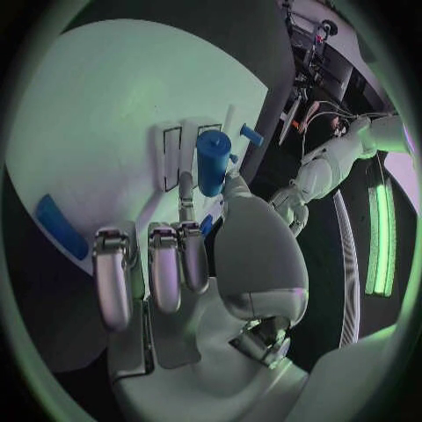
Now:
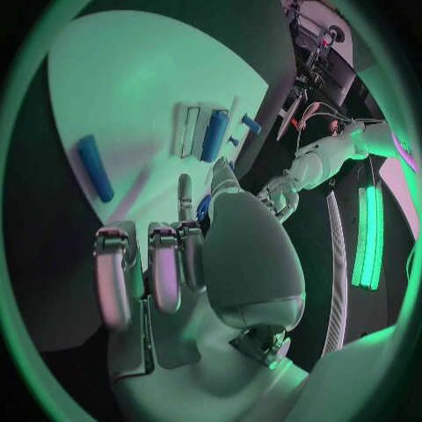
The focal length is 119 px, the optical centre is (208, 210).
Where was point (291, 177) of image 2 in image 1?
[299, 187]
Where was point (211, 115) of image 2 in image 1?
[197, 134]
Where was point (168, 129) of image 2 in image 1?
[144, 161]
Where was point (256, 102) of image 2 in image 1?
[255, 109]
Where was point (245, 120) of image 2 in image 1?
[244, 131]
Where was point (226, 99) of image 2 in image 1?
[218, 111]
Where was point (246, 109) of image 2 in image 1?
[244, 118]
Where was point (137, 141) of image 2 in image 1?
[106, 185]
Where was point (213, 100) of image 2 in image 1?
[201, 115]
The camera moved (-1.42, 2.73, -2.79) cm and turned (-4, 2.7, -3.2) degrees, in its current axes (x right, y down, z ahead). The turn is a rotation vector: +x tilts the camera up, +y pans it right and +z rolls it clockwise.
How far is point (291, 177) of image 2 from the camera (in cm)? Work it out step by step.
Match in image 1: (299, 187)
Lens distortion: too large to triangulate
Estimated depth ≈ 30.7 cm
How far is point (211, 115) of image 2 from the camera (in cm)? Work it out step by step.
Match in image 1: (197, 134)
Lens distortion: too large to triangulate
Estimated depth ≈ 12.7 cm
